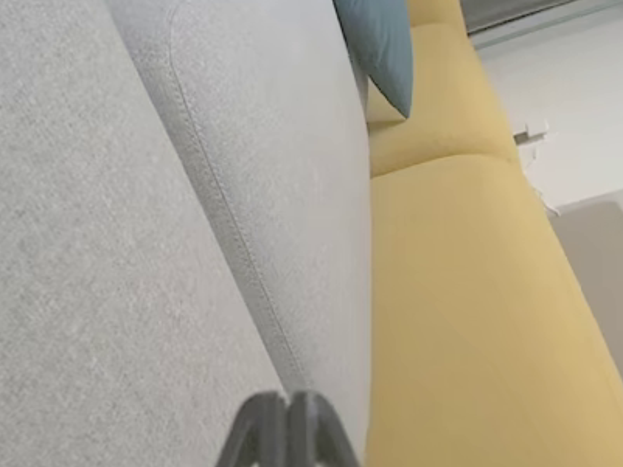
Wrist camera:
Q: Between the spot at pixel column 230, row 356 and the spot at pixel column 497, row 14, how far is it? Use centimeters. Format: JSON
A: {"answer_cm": 368.7}
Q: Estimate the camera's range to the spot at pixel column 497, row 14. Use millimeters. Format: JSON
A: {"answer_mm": 3802}
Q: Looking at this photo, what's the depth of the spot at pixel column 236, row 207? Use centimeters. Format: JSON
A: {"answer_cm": 64.9}
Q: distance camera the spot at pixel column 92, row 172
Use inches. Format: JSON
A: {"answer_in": 12.2}
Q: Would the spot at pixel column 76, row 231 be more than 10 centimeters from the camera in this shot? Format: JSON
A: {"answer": true}
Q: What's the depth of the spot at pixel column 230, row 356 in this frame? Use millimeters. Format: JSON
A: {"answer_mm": 400}
